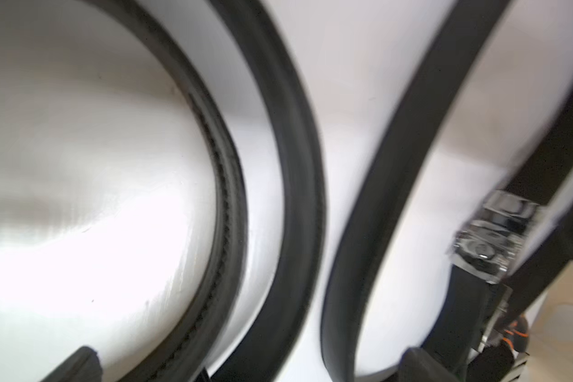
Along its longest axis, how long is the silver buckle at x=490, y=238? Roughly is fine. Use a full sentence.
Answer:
The longest visible dimension of the silver buckle at x=490, y=238 is 80 mm.
